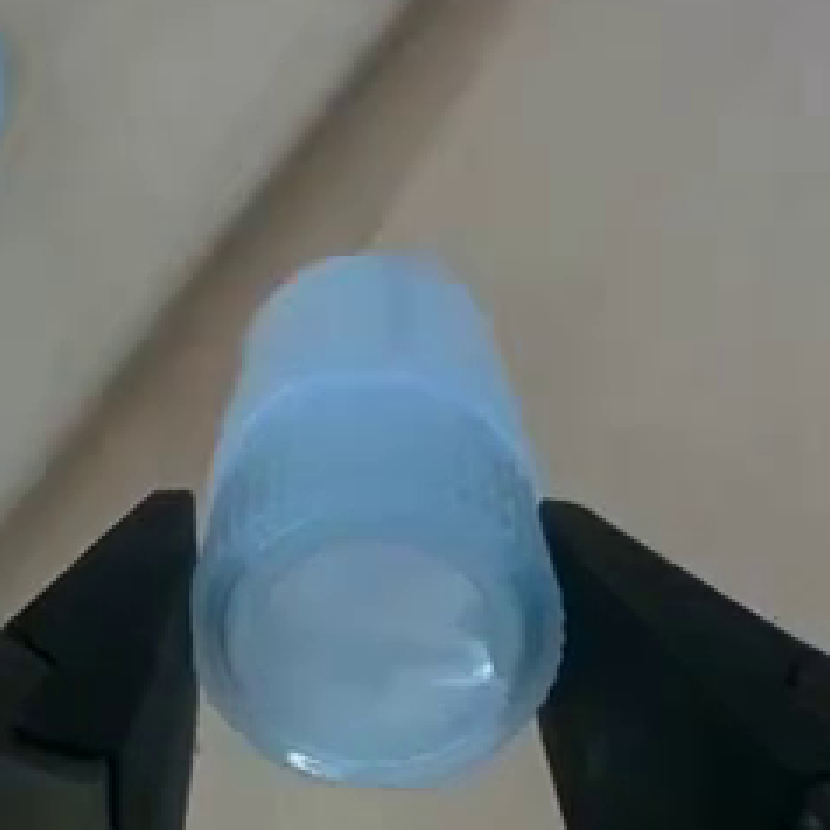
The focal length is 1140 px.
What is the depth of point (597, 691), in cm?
8.5
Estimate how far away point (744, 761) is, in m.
0.064
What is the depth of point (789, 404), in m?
0.232
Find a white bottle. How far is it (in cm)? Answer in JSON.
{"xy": [372, 527], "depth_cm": 8.1}
